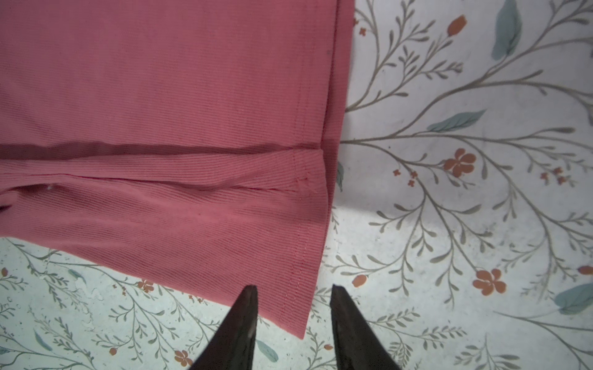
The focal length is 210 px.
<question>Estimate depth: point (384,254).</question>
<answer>~13.9 centimeters</answer>
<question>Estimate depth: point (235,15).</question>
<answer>~12.3 centimeters</answer>
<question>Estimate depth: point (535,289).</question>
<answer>~12.8 centimeters</answer>
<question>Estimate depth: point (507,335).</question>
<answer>~13.6 centimeters</answer>
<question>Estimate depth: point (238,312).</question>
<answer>~7.5 centimeters</answer>
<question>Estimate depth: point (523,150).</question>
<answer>~11.4 centimeters</answer>
